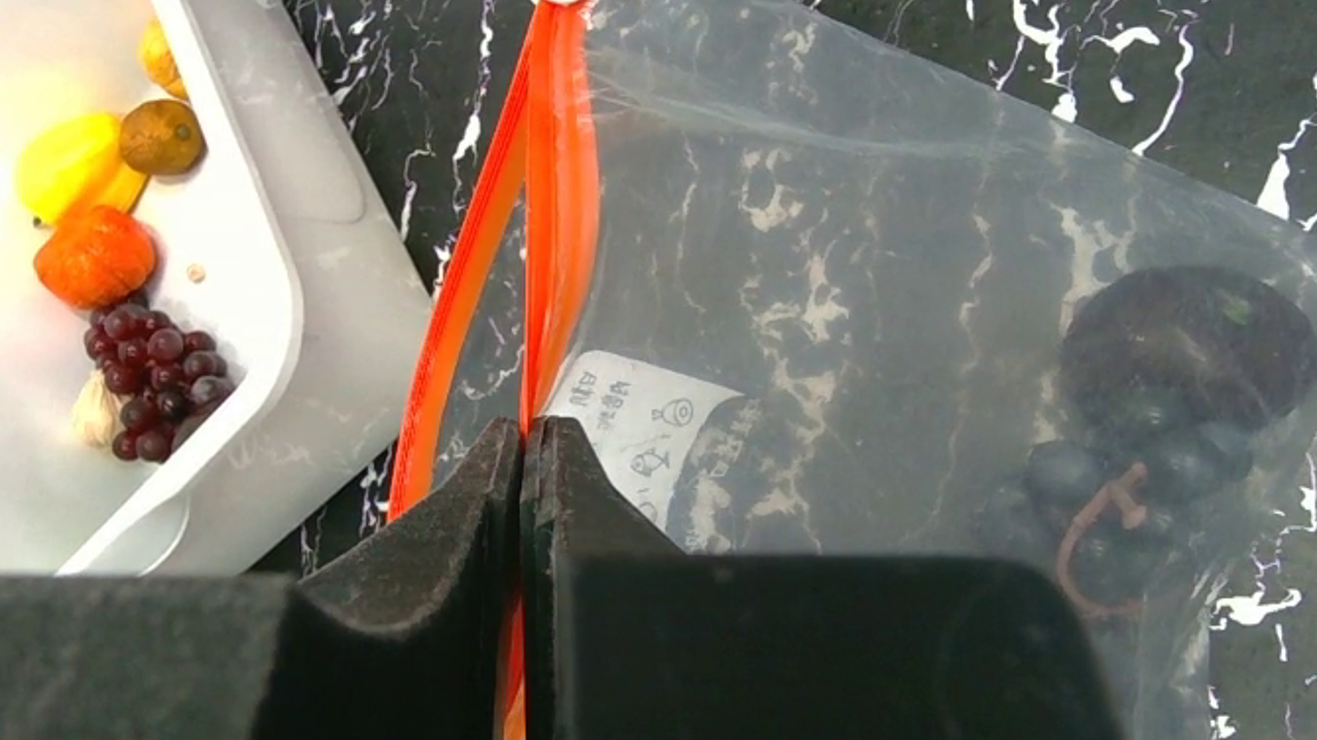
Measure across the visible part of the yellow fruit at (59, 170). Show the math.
Actual size ≈ 7.8 cm
Edges: (17, 177), (122, 160)
Size in pixels = √((122 - 17)² + (177 - 160)²) = 106 px
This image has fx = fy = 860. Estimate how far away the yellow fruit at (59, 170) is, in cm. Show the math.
Distance = focal length · actual size / size in pixels = 860 · 7.8 / 106 = 63.3 cm
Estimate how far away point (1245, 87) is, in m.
0.299
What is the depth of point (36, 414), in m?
0.550
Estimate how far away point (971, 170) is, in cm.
35.8
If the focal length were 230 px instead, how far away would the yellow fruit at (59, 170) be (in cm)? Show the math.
Distance = focal length · actual size / size in pixels = 230 · 7.8 / 106 = 16.9 cm
